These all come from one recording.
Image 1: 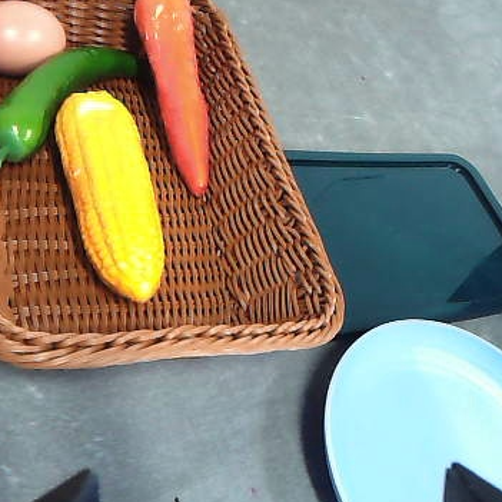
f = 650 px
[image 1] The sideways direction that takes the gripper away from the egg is right.
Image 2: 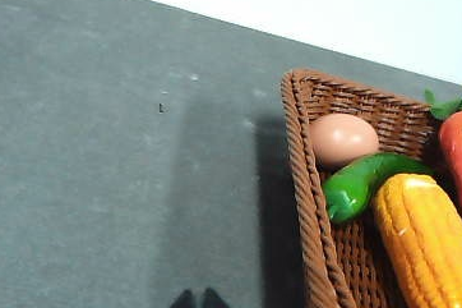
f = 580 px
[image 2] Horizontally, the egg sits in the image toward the right.
